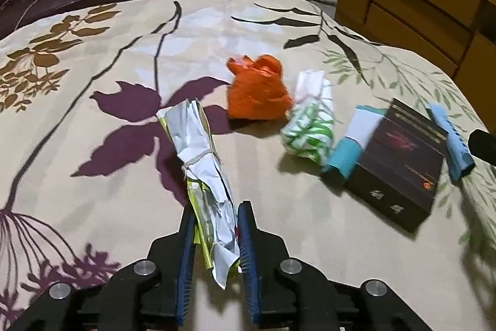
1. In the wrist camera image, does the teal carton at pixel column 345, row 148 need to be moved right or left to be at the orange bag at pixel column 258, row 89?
left
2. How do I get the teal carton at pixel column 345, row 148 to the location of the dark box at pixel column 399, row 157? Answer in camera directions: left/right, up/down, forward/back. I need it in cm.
3.3 centimetres to the right; 0.6 centimetres down; 1.3 centimetres back
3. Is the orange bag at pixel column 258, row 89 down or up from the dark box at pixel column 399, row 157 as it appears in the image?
up
